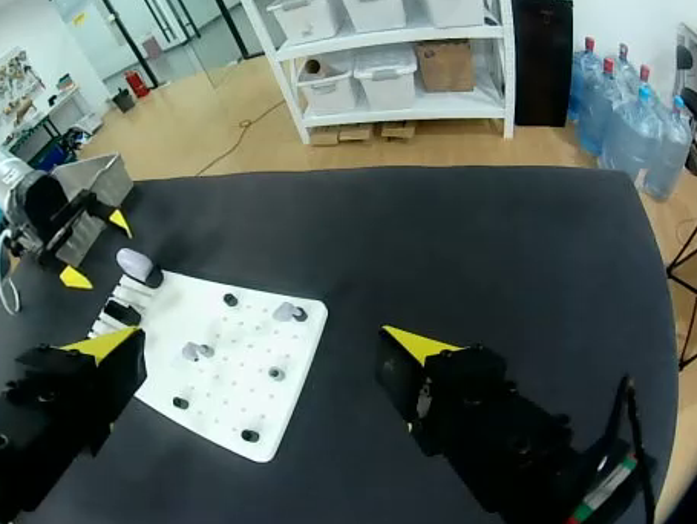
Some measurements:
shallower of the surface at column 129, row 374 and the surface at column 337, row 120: The surface at column 129, row 374
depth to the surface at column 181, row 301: 13.2 inches
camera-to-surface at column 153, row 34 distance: 107.1 inches
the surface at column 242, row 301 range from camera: 12.7 inches
